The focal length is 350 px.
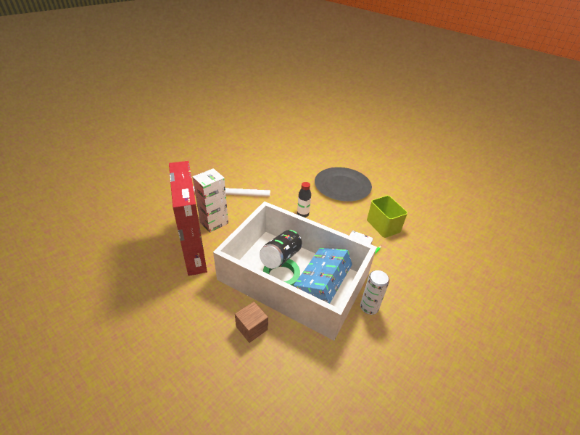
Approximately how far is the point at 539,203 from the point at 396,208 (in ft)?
2.096

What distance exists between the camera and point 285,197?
4.446ft

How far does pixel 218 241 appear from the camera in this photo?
1167 mm

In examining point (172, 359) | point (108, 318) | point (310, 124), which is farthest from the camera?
point (310, 124)

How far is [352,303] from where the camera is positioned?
989mm

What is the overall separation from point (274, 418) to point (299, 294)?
275 mm

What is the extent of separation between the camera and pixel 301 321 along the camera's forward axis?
3.100ft

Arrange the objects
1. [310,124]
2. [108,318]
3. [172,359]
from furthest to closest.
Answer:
[310,124], [108,318], [172,359]

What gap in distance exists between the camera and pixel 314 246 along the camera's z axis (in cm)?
112.6

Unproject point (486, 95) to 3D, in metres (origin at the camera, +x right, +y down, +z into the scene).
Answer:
(1.229, -0.763, 2.215)

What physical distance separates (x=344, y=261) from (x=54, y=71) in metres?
2.218

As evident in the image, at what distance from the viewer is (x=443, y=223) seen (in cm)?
128.6

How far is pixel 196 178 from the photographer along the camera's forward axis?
3.577 feet

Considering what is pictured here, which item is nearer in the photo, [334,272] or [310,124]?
[334,272]

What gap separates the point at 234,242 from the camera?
1.031 meters

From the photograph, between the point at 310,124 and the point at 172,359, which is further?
the point at 310,124

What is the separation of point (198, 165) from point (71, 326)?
0.780 metres

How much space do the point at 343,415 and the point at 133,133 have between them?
1474mm

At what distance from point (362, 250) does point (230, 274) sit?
38.2cm

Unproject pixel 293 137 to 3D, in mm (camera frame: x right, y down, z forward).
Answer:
(19, -385, 1704)

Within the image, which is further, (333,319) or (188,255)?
(188,255)

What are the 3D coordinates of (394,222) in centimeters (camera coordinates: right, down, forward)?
(34.6, 1.8, 118.0)

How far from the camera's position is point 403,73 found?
2.435m
